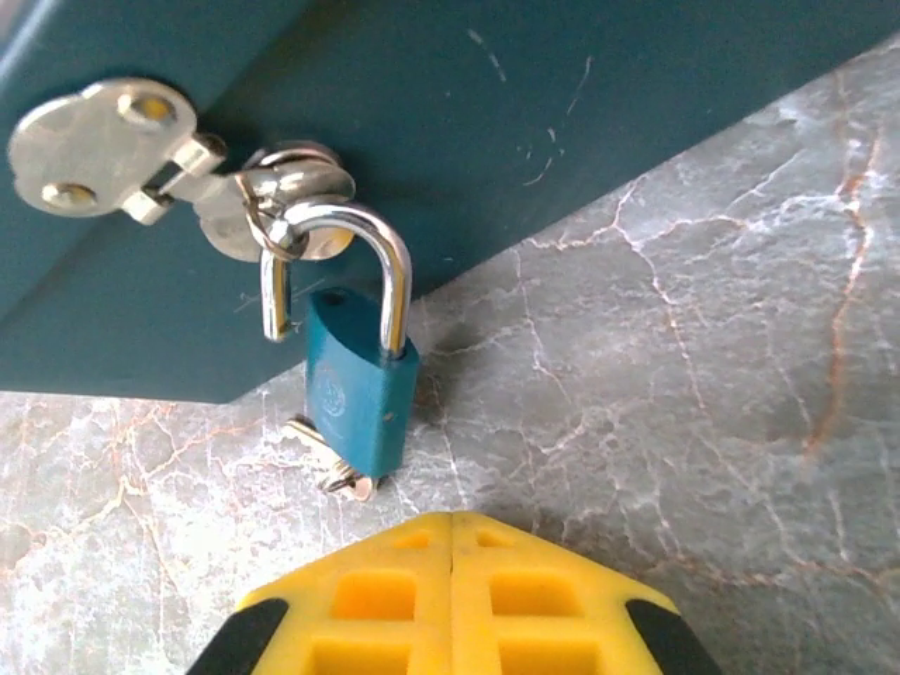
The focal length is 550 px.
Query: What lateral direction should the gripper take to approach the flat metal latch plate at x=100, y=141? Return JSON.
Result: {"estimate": "left"}
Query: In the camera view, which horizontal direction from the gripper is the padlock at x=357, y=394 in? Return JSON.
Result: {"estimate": "left"}
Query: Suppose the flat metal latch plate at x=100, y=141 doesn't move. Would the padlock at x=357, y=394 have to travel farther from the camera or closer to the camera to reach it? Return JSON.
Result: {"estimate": "closer"}
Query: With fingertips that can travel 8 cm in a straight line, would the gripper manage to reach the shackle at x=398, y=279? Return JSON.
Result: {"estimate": true}
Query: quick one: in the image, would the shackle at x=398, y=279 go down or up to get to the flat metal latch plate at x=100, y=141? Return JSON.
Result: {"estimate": "up"}
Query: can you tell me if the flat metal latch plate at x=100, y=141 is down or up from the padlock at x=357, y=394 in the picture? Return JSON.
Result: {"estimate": "up"}
